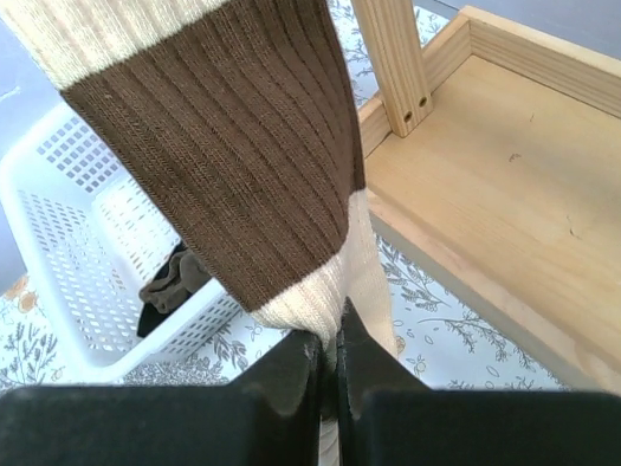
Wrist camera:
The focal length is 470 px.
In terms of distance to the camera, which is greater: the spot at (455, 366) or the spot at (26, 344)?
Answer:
the spot at (26, 344)
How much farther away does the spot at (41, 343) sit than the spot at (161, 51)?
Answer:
43.7 cm
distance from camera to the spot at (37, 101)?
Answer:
55.1 cm
